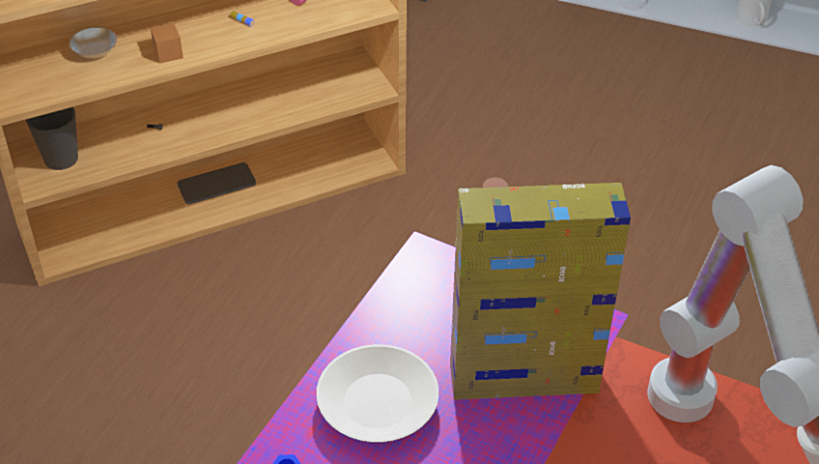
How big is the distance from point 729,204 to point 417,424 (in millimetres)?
469

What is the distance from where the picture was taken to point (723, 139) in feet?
9.425

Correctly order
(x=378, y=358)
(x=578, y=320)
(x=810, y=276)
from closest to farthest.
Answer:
(x=578, y=320), (x=378, y=358), (x=810, y=276)

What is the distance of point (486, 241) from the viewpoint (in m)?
1.389

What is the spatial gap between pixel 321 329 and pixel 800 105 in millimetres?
1272

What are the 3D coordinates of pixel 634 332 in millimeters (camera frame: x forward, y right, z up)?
(2471, 433, -193)

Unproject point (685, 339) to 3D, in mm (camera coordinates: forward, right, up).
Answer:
(1467, 316, -123)

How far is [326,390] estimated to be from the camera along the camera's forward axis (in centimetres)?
157.4

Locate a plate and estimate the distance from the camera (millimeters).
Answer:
[378, 392], 1587 millimeters

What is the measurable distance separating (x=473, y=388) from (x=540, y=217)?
290 mm

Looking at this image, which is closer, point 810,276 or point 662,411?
point 662,411

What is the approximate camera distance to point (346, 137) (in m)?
2.844

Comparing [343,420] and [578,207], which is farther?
[343,420]

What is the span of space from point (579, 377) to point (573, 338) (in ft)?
0.248

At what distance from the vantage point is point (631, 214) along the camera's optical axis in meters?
2.702

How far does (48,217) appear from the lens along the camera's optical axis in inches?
104.74

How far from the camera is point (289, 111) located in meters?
2.586

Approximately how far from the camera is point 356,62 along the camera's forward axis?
106.39 inches
